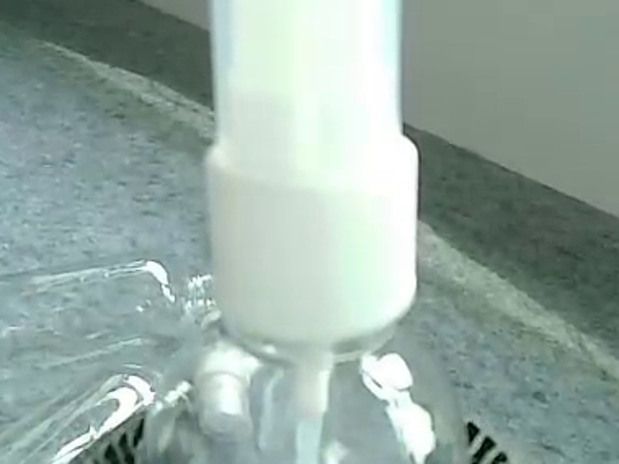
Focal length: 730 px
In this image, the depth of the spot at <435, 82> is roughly 49 cm.
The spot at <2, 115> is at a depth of 42 cm.
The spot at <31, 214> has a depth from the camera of 34 cm.
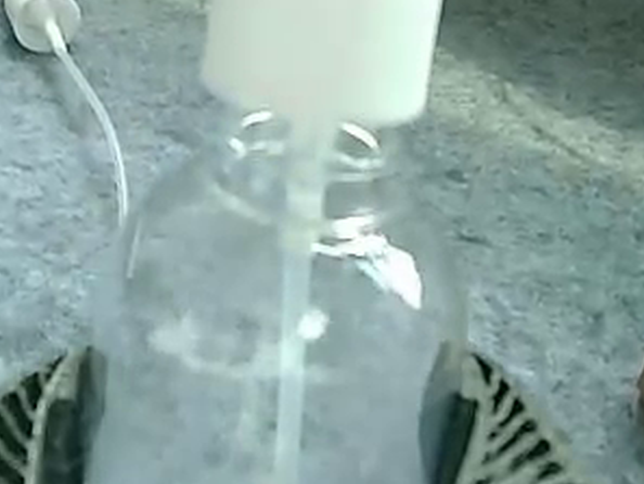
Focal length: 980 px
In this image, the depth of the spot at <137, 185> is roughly 29 cm.
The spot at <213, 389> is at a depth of 10 cm.
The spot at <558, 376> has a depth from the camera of 26 cm.
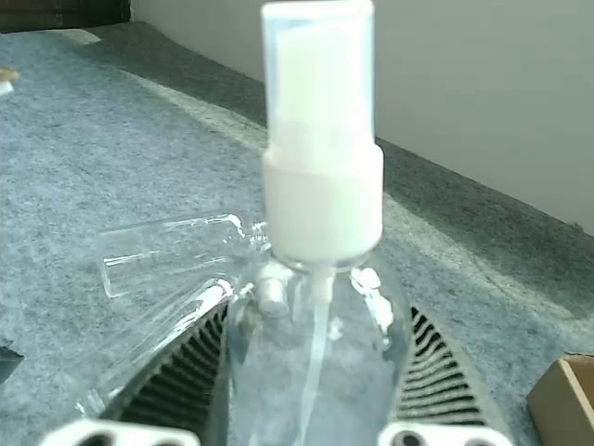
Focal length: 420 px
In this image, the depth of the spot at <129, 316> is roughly 24 cm.
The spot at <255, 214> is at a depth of 34 cm.
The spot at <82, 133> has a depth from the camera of 39 cm.
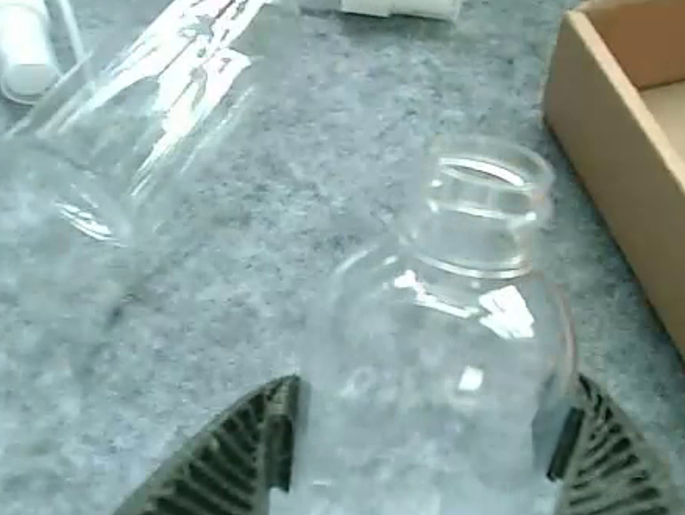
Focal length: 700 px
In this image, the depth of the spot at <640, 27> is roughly 21 cm.
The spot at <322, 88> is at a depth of 23 cm.
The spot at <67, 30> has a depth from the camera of 25 cm.
